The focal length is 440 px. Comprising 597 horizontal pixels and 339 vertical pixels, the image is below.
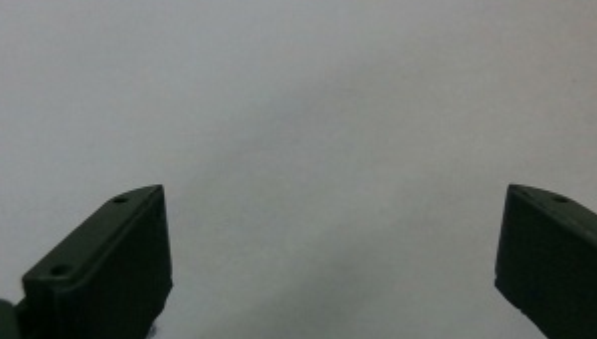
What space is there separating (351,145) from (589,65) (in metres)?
0.101

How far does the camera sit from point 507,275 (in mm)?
96

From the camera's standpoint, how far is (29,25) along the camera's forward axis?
0.706 ft

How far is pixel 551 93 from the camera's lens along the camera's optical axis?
168 millimetres

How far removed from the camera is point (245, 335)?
0.141 meters

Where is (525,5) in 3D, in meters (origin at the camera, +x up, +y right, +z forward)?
(0.071, 0.098, 0.188)

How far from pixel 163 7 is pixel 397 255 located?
0.159m

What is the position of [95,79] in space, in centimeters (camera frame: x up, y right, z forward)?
(4.0, -9.1, 19.6)

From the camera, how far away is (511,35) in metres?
0.182

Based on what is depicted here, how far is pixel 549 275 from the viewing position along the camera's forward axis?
0.082 m

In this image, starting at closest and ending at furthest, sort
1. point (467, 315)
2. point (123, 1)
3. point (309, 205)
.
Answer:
point (467, 315), point (309, 205), point (123, 1)

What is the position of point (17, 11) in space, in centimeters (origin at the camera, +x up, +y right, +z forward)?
(8.0, -14.2, 22.1)

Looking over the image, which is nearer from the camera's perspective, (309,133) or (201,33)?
(309,133)

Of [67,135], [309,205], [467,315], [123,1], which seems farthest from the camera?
[123,1]

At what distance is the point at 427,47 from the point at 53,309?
0.167 meters

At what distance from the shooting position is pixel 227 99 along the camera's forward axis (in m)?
0.183

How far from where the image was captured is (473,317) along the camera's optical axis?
136 mm

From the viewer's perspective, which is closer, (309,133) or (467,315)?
(467,315)

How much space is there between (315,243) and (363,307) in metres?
0.027

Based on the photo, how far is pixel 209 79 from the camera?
0.619 ft

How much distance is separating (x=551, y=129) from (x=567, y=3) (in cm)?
6.5

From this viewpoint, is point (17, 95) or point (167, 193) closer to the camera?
point (167, 193)
